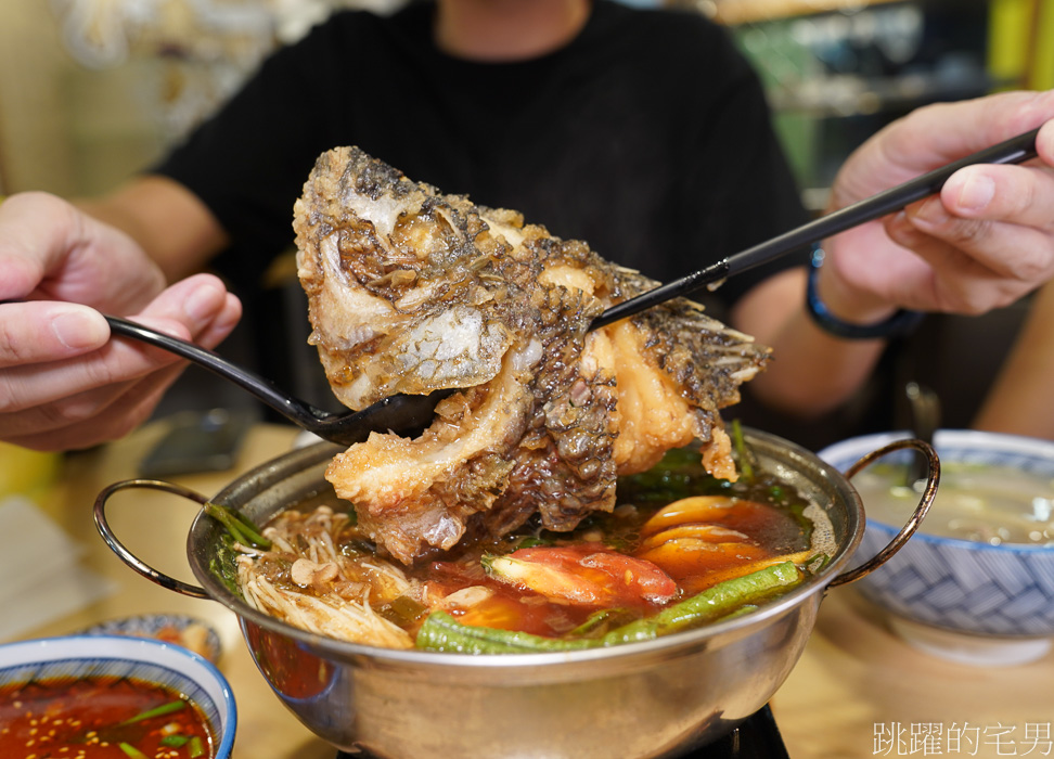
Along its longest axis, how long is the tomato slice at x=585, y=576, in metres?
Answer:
Somewhere around 0.063 metres.
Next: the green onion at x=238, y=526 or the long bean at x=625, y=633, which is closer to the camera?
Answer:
The long bean, it seems.
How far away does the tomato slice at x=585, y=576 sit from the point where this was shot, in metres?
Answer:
0.336 metres from the camera.
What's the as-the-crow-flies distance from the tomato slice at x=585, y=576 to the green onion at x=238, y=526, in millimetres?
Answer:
Roughly 121 millimetres.
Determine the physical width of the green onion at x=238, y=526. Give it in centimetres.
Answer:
0.8 centimetres wide.
